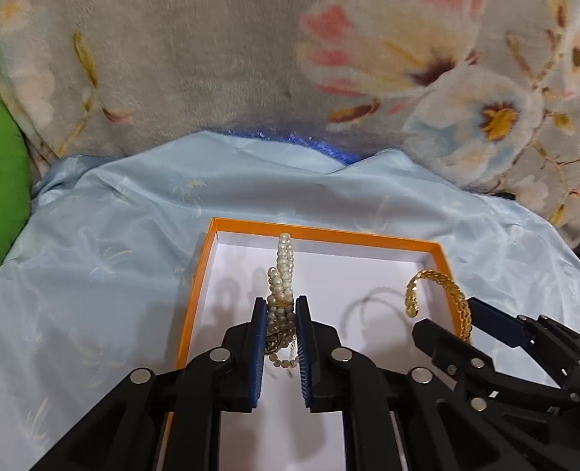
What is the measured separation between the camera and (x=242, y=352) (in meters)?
0.081

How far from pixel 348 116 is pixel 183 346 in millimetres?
255

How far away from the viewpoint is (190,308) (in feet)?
0.498

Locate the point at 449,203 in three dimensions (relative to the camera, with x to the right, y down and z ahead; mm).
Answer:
(168, -34, 239)

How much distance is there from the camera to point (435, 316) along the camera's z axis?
0.655ft

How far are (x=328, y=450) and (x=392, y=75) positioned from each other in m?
0.314

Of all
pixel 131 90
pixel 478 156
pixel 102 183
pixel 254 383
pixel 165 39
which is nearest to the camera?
pixel 254 383

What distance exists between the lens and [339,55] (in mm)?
195

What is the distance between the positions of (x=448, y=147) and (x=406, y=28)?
0.536 ft

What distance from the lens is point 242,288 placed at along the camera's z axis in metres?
0.196

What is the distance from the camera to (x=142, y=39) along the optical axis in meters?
0.161

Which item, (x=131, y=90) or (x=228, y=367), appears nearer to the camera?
(x=228, y=367)

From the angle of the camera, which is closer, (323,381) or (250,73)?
(323,381)

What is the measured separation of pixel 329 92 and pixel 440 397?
0.839 feet

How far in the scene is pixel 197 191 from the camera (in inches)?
8.84

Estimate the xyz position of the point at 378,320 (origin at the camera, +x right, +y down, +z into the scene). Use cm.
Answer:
(7.1, 6.8, 19.4)

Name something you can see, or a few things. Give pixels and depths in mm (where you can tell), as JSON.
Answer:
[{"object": "orange box", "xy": [197, 288], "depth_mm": 167}, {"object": "bangle", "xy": [447, 288]}, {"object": "grey floral blanket", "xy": [238, 66], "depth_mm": 204}, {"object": "light blue sheet", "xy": [88, 258], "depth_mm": 180}, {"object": "white pearl bracelet", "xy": [283, 275]}]

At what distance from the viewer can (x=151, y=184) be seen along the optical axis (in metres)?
0.229
